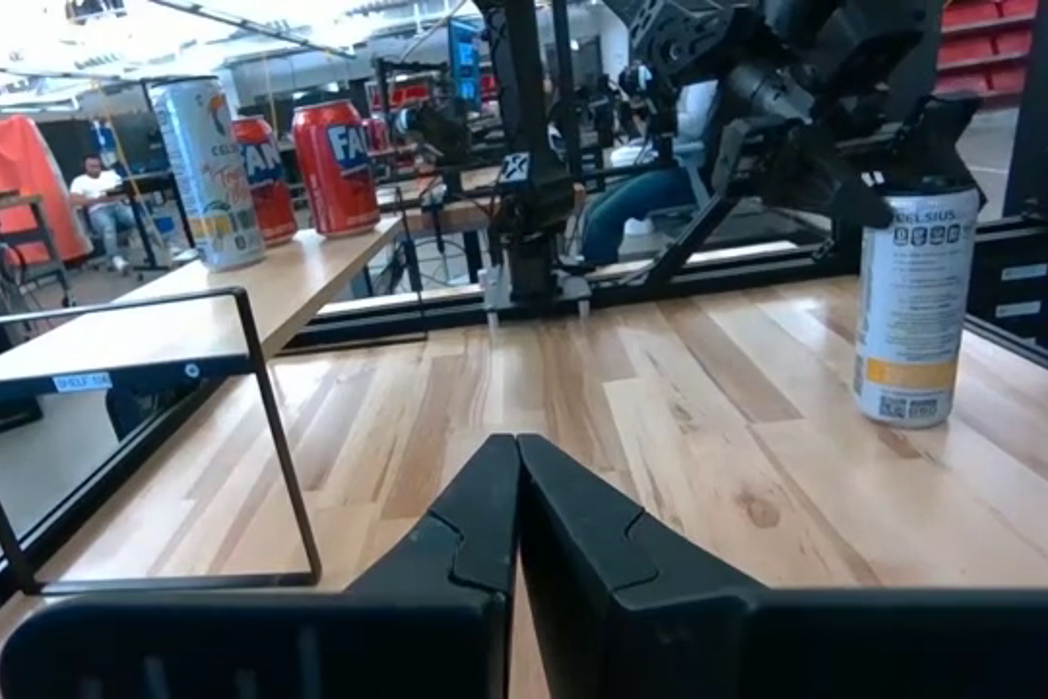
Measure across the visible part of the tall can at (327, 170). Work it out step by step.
True span ≈ 6.4 cm
Opposite edges: (302, 175), (369, 163)
Span in the image = sqrt((369 - 302)^2 + (175 - 163)^2) = 68 px
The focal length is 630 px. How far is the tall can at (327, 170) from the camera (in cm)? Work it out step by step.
Depth = focal length * true span / span in the image = 630 * 6.4 / 68 = 59.3 cm
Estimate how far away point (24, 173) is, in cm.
372.8
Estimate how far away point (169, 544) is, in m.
0.433
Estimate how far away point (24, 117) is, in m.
3.749
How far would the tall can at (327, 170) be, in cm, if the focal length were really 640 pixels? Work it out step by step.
Depth = focal length * true span / span in the image = 640 * 6.4 / 68 = 60.2 cm
